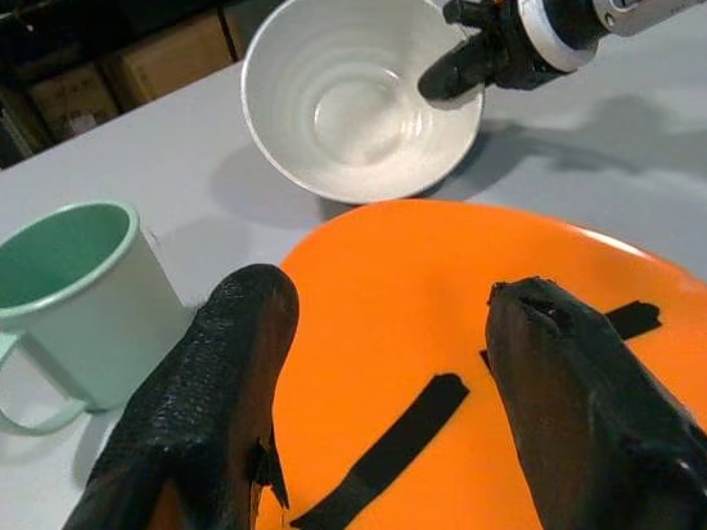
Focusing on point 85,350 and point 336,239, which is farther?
point 336,239

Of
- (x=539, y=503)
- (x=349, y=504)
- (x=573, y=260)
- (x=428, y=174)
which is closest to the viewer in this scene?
(x=539, y=503)

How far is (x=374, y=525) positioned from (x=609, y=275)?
0.535 feet

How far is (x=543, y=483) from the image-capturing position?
7.7 cm

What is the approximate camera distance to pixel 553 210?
0.33 metres

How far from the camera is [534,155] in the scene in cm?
37.3

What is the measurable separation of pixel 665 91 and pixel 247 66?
1.045 feet

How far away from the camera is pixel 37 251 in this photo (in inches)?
10.53

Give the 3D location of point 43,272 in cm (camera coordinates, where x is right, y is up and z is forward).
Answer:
(-16.2, -0.4, 27.1)

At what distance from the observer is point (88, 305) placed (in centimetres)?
21.9

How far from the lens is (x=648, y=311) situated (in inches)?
9.47

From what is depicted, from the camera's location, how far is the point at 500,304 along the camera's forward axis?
9.4 cm

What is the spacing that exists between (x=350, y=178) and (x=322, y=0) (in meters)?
0.12

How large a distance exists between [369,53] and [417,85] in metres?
0.04

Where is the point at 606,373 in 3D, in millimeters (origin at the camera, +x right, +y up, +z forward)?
(32, -14, 66)

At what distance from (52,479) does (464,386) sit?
7.68 inches

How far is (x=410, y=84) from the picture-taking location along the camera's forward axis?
1.266 feet

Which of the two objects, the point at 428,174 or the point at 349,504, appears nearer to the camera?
the point at 349,504

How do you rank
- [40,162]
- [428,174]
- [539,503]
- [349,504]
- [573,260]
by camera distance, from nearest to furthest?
[539,503] < [349,504] < [573,260] < [428,174] < [40,162]

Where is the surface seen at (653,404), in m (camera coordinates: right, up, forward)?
(0.036, -0.017, 0.063)

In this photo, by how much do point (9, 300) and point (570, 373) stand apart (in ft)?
0.88

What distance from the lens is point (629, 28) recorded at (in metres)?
0.26

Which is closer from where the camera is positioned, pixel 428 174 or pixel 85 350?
pixel 85 350
